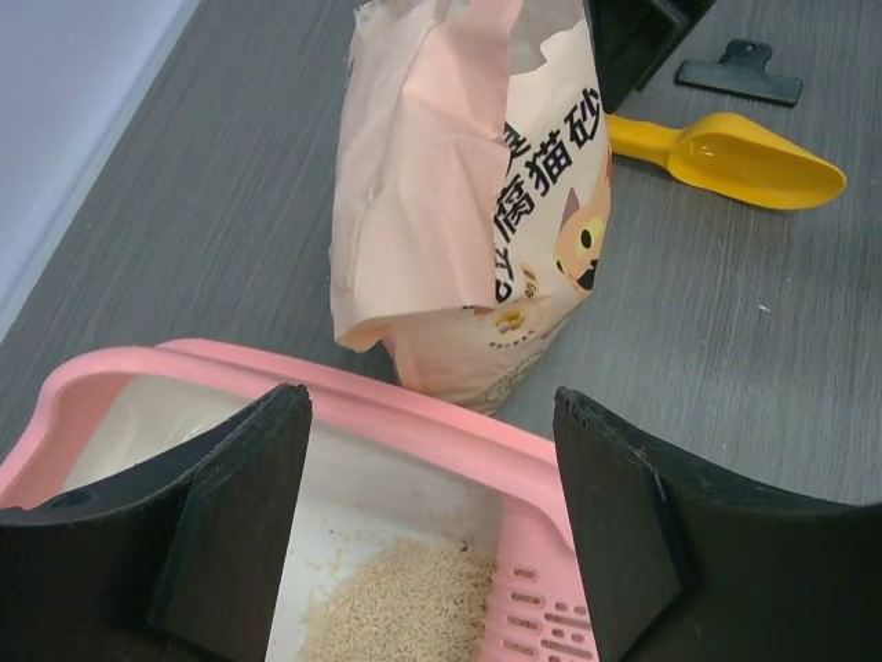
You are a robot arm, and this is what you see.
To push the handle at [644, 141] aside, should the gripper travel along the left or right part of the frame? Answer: right
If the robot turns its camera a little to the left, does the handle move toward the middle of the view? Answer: no
